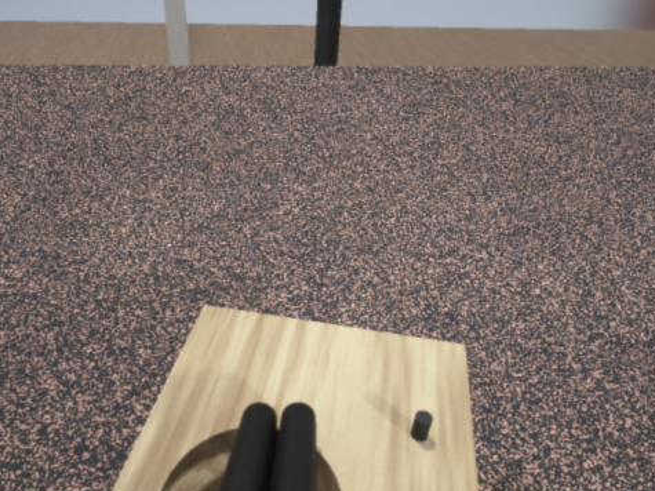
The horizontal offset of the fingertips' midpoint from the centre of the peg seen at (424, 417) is 0.036 metres.
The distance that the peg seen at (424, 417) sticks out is 0.007 metres.
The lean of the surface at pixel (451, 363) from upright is 90°.
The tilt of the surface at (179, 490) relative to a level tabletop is 90°.
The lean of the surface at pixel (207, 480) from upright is 0°.
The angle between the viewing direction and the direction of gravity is 55°.
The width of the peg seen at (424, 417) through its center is 0.004 metres.
